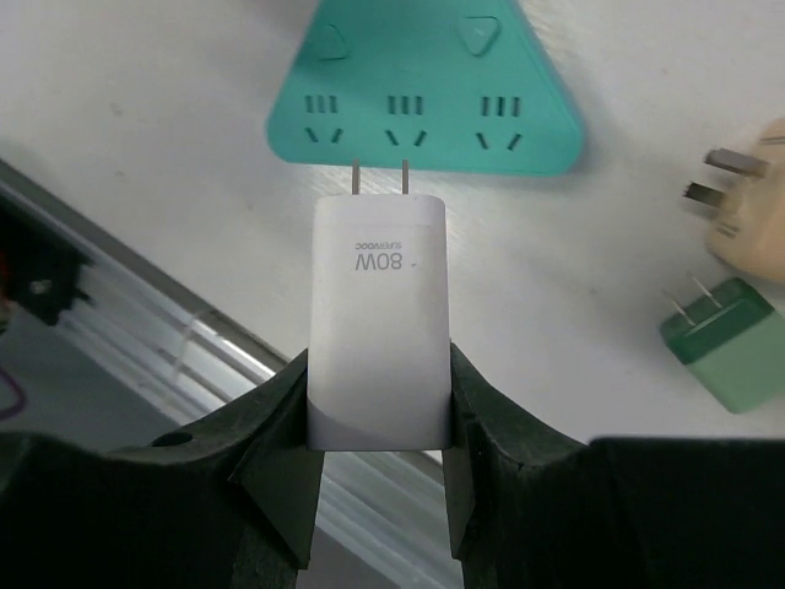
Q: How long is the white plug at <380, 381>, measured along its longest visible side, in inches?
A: 2.2 in
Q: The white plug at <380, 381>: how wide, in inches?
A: 1.2 in
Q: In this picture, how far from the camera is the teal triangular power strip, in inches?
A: 8.0 in
